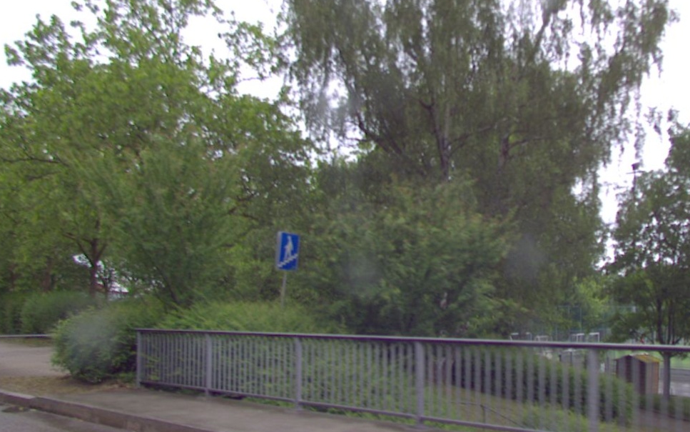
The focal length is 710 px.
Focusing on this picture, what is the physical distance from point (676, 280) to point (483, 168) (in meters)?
17.4

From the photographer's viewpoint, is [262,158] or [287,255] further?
[262,158]

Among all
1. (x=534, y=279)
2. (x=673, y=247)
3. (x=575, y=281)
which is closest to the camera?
(x=534, y=279)

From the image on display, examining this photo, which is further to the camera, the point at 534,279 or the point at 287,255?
the point at 534,279

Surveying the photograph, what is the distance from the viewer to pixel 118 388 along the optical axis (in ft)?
42.2

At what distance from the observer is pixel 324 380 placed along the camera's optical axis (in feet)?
36.0

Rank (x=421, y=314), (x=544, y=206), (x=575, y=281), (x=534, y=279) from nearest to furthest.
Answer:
1. (x=421, y=314)
2. (x=544, y=206)
3. (x=534, y=279)
4. (x=575, y=281)

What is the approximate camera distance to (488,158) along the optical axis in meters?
21.6

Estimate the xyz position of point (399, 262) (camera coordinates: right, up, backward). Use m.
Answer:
(1.10, -0.91, -14.30)

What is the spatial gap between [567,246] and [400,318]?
10.8 meters

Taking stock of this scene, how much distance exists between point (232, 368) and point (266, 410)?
72.6 inches

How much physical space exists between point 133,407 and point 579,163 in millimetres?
12009

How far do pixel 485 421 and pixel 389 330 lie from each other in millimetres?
4025

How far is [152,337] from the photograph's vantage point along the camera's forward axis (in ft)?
41.5

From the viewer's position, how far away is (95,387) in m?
12.8

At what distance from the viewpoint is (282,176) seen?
1911 cm

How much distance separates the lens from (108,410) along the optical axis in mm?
11239

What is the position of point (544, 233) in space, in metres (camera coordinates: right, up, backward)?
(5.88, -0.49, -20.59)

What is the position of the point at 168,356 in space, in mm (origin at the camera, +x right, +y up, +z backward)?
(-2853, -2238, -11809)

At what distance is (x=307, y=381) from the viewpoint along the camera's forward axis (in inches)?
445

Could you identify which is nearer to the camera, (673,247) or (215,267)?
(215,267)

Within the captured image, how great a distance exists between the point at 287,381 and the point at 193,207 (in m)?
3.49

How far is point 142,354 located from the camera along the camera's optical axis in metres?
12.5
